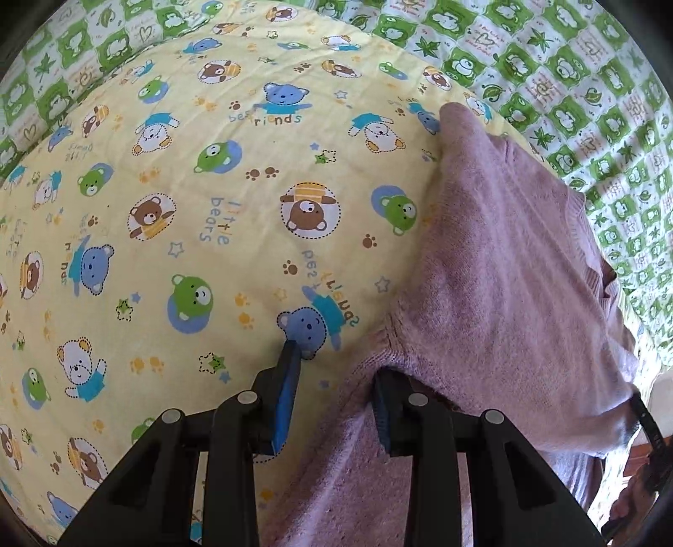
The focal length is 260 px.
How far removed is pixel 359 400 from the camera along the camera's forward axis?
9.3cm

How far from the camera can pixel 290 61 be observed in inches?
6.27

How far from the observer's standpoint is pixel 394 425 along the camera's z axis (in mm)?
67

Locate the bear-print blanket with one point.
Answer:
(210, 189)

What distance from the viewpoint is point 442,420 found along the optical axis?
0.062 m

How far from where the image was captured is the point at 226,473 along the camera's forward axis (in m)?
0.044

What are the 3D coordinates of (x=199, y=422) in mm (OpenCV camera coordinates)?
(-41, 43, 64)

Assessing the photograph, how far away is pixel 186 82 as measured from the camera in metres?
0.133

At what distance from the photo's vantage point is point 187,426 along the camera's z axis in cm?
6.2

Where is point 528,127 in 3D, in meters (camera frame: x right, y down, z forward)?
(0.245, -0.195, 0.210)

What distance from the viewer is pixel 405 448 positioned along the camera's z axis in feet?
0.203
